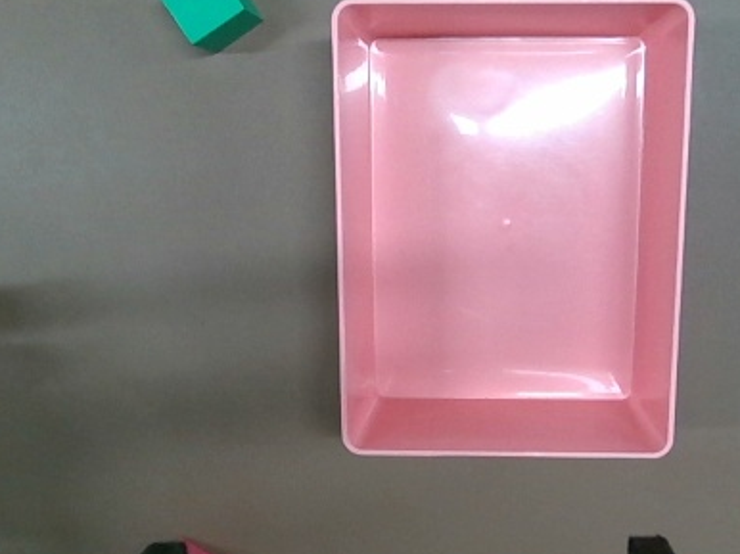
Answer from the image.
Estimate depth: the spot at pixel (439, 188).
0.606 metres
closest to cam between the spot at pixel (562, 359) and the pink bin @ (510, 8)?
the pink bin @ (510, 8)
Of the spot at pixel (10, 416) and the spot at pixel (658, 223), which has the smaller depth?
the spot at pixel (658, 223)
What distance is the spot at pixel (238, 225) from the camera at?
0.636 metres
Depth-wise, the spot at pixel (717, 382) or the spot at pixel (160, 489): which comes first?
the spot at pixel (717, 382)
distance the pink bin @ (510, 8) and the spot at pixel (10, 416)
0.552 metres
